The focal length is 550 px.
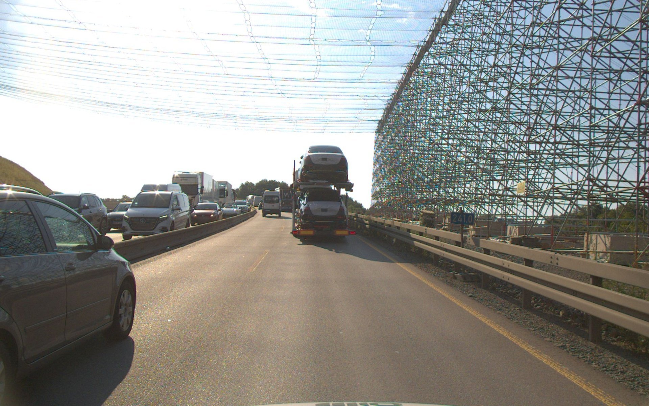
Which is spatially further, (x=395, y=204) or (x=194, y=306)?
(x=395, y=204)

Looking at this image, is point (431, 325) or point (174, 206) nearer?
point (431, 325)

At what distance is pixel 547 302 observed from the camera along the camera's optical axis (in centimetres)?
850

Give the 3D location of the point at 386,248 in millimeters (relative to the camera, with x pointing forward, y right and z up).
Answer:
(19047, 1962, -1619)

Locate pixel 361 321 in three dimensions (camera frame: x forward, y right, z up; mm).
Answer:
(7117, 417, -1515)

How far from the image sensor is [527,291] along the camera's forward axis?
834 centimetres

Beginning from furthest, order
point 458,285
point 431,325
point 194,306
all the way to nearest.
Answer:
point 458,285
point 194,306
point 431,325

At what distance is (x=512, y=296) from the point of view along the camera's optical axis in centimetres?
930

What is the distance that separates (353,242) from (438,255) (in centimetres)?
721

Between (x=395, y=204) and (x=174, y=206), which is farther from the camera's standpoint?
(x=395, y=204)

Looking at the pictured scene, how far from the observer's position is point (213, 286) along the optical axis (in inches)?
389

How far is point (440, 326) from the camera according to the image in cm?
693

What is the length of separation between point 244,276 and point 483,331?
597 cm

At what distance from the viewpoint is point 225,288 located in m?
9.76

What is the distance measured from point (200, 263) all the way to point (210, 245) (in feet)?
18.8

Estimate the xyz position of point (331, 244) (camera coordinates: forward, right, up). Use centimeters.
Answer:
(2040, 7, -161)

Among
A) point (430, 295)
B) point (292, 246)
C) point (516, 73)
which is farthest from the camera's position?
point (516, 73)

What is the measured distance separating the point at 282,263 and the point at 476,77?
20.5 m

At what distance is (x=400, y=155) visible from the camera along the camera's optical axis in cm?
6264

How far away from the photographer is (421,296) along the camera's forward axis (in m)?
9.14

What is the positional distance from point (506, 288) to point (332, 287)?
10.7 ft

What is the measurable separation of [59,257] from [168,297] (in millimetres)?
4282

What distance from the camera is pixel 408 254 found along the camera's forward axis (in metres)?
16.9
